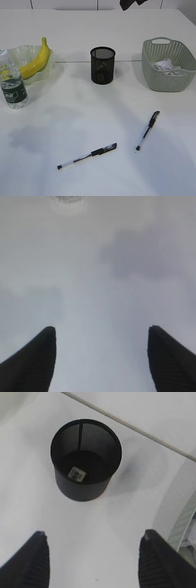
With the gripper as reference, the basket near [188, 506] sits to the right.
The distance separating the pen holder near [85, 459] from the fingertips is 0.312 m.
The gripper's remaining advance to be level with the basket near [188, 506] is 0.215 m.
